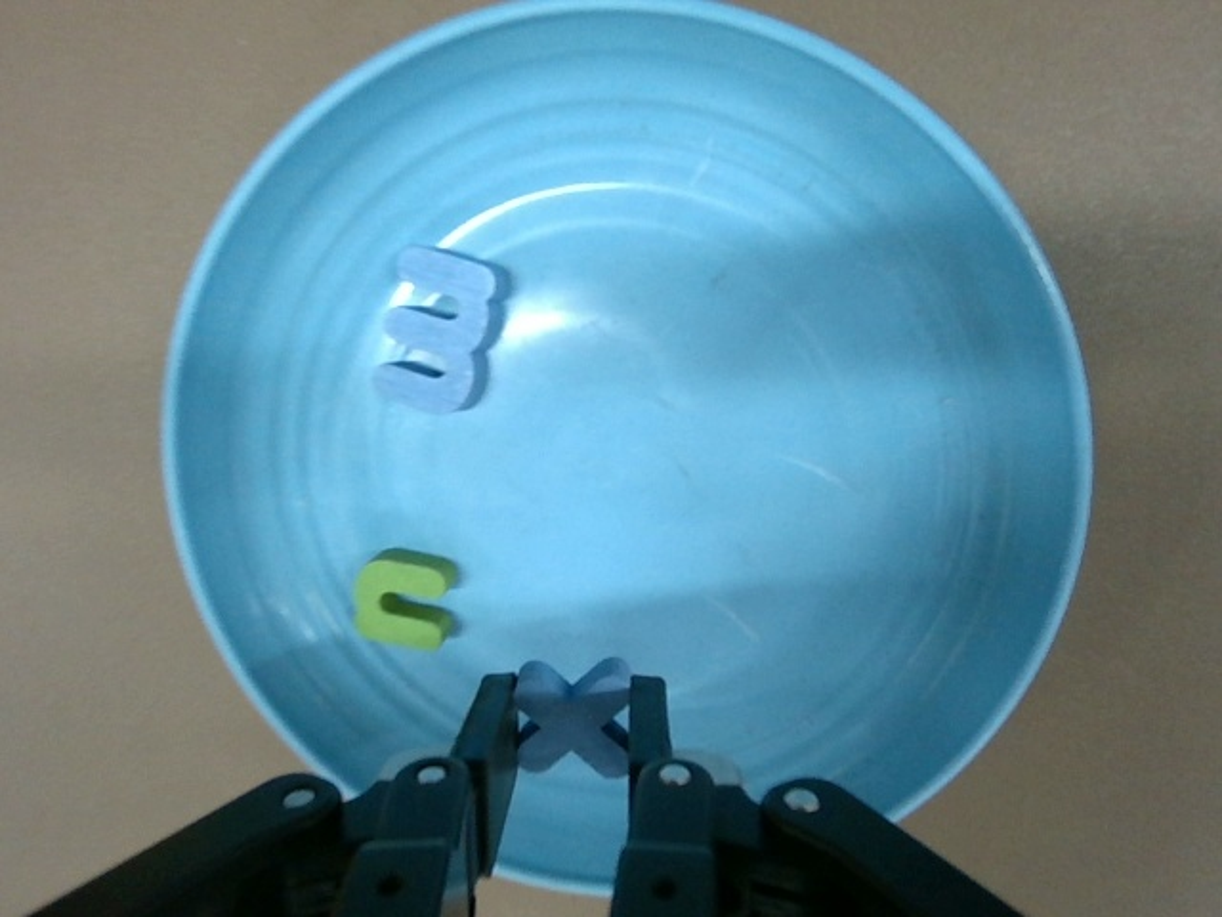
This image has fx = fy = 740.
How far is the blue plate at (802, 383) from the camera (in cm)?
15.4
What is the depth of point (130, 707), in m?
0.22
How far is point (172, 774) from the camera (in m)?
0.22
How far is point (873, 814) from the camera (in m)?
0.11
